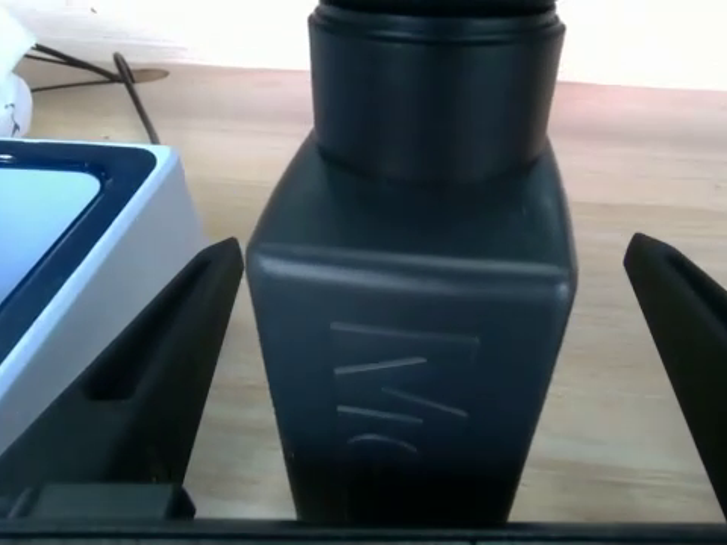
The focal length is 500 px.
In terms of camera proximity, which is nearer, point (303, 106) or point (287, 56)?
point (303, 106)

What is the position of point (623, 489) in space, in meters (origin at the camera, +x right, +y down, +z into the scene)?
(0.074, 0.062, 0.135)

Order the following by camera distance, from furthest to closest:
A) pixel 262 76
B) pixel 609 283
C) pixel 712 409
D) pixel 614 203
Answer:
pixel 262 76 > pixel 614 203 > pixel 609 283 > pixel 712 409

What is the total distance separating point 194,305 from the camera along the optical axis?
10.0cm

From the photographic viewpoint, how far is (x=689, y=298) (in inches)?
3.69

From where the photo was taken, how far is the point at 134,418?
0.076 metres

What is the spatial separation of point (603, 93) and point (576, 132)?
0.313 feet

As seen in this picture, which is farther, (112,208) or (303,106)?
(303,106)

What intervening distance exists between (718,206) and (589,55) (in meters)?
0.219

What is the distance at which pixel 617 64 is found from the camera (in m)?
0.411

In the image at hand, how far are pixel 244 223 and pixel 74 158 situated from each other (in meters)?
0.108

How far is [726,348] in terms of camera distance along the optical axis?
8.2 centimetres

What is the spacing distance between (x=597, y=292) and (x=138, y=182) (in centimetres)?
17.5

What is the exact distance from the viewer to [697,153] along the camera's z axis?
0.994ft

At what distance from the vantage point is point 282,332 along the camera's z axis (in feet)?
0.201

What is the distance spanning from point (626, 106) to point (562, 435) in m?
0.317

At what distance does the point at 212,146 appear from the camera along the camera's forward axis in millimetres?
330

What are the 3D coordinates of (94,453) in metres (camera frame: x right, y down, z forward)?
(-0.037, 0.025, 0.070)

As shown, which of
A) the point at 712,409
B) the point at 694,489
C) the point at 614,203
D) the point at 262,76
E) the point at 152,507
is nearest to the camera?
the point at 152,507

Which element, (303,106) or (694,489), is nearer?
(694,489)

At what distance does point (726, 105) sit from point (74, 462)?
468 millimetres

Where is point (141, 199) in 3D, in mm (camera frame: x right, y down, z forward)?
(-60, -20, 139)

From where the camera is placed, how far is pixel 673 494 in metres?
0.133
